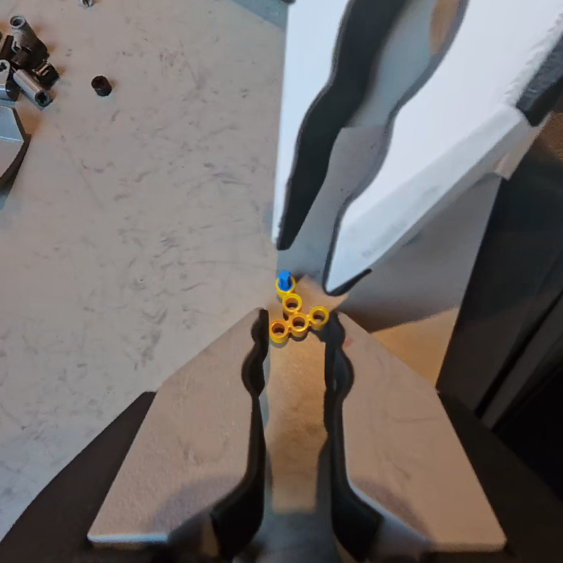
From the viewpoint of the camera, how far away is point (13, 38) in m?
0.211

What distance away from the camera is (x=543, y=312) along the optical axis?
0.755ft

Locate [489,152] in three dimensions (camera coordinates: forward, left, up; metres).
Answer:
(0.091, -0.046, 0.027)

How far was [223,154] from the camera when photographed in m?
0.187

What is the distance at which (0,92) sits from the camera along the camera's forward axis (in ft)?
0.656

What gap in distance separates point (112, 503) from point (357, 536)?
44 millimetres

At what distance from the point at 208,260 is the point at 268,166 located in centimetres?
5.0

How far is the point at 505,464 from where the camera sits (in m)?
0.069

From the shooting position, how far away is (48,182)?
0.187 m

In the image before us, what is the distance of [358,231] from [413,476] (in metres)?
0.065

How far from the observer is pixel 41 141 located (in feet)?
0.640

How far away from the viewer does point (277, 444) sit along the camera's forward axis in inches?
5.40

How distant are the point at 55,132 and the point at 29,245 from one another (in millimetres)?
55

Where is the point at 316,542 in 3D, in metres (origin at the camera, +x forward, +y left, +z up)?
(0.123, -0.012, -0.092)

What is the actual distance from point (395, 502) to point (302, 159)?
0.312ft

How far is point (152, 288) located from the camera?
16.5 centimetres

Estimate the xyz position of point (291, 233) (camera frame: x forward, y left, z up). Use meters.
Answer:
(0.136, -0.004, 0.014)
